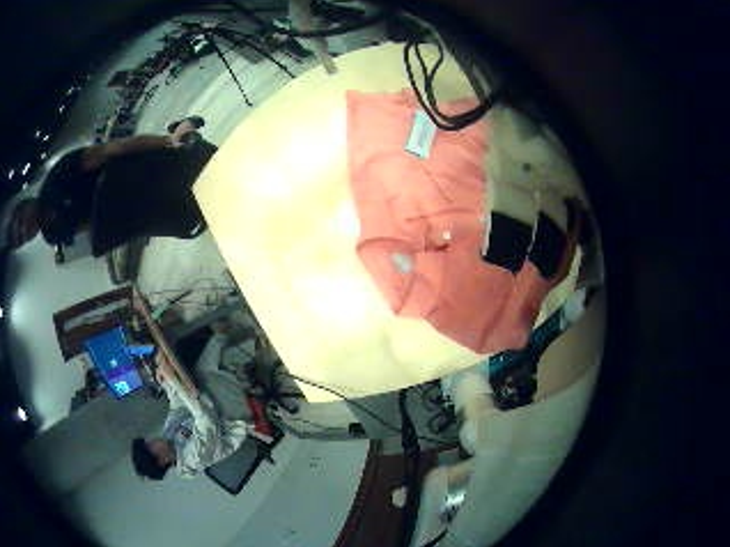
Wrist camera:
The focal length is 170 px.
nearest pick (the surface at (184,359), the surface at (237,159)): the surface at (237,159)
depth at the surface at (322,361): 37.3 cm
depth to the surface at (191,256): 115.9 cm
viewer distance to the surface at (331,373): 37.7 cm
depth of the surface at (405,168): 24.1 cm
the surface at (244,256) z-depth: 34.5 cm
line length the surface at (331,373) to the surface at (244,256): 36.8 cm
